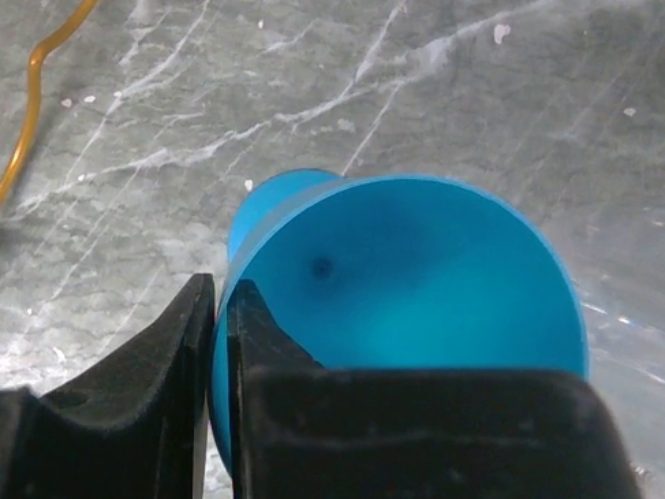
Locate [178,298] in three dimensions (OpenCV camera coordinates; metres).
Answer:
(-0.033, 0.010, 0.123)

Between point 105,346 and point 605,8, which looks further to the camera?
point 605,8

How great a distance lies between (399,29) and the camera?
281 mm

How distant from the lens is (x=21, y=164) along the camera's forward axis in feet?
0.84

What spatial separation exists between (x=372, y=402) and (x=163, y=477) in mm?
41

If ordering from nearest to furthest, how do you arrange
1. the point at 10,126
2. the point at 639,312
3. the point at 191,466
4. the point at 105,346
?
the point at 191,466 < the point at 639,312 < the point at 10,126 < the point at 105,346

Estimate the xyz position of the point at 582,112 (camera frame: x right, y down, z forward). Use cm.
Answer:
(12.0, -6.7, 30.5)

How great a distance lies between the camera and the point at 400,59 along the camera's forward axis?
0.28 meters

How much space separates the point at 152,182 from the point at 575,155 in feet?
0.68

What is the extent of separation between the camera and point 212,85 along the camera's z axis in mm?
268

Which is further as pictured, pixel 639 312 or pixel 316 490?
pixel 639 312

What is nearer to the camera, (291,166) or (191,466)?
(191,466)

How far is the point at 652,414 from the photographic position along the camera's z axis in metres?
0.14

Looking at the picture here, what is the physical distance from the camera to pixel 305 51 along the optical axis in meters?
0.27

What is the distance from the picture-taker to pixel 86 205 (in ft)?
0.87

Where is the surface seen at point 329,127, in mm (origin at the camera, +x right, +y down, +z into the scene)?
(-2, -58, 282)

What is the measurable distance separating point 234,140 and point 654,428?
199mm

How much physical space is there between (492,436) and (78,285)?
269mm

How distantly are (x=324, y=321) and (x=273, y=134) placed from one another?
0.427 ft

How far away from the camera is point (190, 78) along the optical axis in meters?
0.27

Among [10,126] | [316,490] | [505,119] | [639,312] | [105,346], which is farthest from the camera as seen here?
[505,119]

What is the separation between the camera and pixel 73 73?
25.5 cm

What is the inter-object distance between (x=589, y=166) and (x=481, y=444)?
0.30 meters
